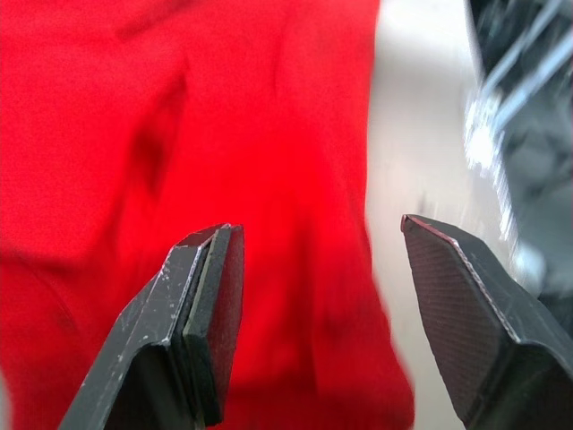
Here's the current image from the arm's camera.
Prompt: distance camera the surface at column 198, row 129
Answer in inches. Answer in a sentence.
Response: From the lens, the surface at column 198, row 129 is about 6.1 inches away.

Prompt: The surface at column 442, row 49 vs the surface at column 118, row 47, which is nearer the lens? Answer in a sentence.
Response: Comparing the surface at column 442, row 49 with the surface at column 118, row 47, the nearer to the camera is the surface at column 118, row 47.

Prompt: In this photo, does the surface at column 482, row 296 lie less than 5 inches from the point the shot was taken from? (yes/no)
Response: yes

